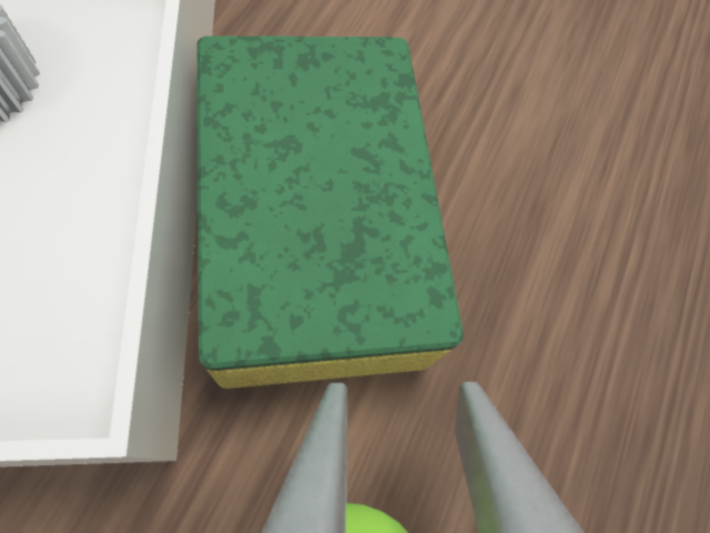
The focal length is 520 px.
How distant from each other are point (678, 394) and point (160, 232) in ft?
0.540

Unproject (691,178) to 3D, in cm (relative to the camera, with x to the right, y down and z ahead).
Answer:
(13.0, -3.4, 20.0)

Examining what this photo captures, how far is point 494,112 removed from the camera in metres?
0.200

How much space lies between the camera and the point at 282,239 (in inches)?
5.20

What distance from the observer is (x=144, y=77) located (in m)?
0.183

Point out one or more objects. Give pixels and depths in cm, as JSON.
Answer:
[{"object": "sponge", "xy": [316, 212], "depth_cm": 13.6}, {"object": "tray", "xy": [49, 251], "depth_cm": 15.6}]

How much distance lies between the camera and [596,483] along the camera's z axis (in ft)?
0.505

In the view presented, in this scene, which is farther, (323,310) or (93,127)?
(93,127)

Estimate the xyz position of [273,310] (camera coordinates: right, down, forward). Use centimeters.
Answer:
(-2.0, 1.1, 12.5)

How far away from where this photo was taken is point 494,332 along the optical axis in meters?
0.167

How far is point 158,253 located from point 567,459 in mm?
130

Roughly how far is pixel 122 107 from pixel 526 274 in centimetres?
15.0

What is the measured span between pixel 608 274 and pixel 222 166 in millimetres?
134

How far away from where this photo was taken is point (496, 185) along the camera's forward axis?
18.8 centimetres

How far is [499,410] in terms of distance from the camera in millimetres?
158

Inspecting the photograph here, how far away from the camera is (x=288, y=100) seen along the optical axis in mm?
148
